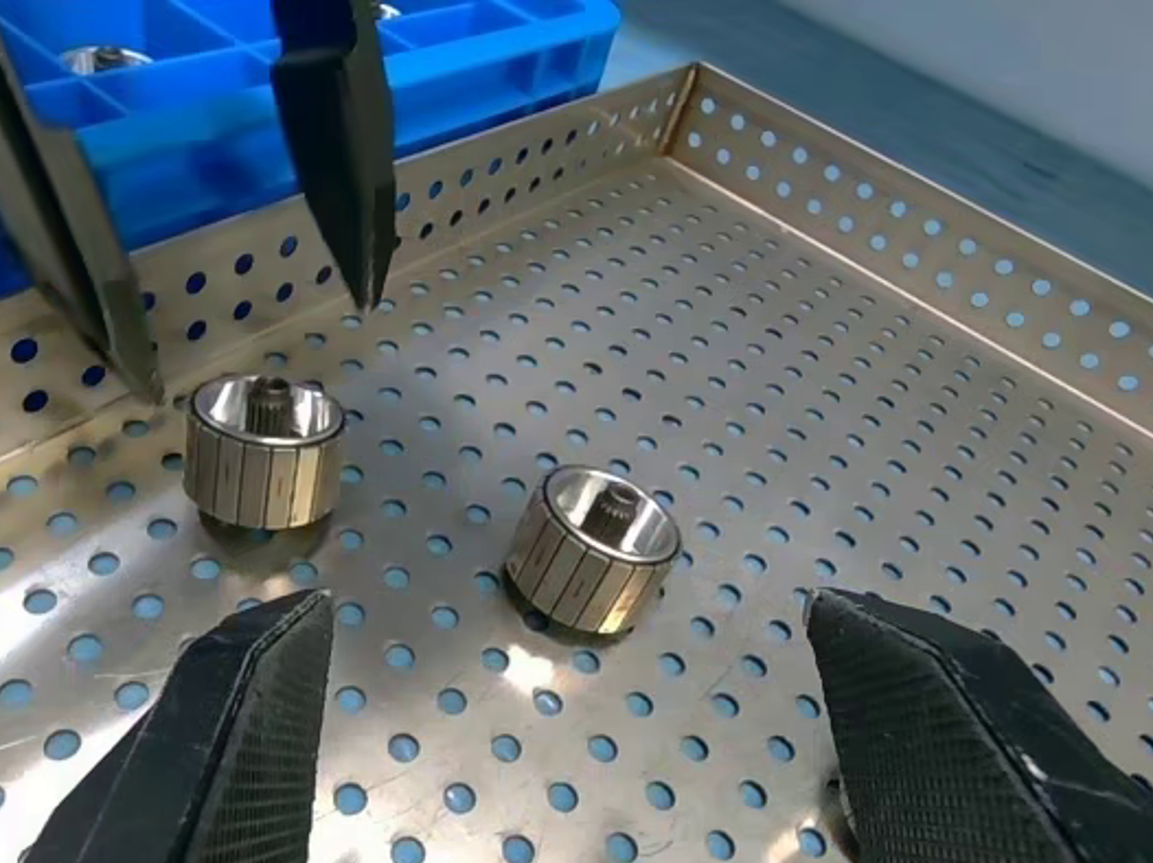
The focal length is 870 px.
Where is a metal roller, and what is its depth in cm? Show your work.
Location: (595, 546)
Endpoints: (557, 620), (626, 481)
Size in the image = √((626 - 557)² + (620 - 481)²) = 155 px
Real size ≈ 3.4 cm
Depth = focal length × real size / size in the image = 870 × 3.4 / 155 = 19.1 cm
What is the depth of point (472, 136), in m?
0.265
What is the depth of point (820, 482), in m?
0.258
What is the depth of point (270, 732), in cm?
7.8
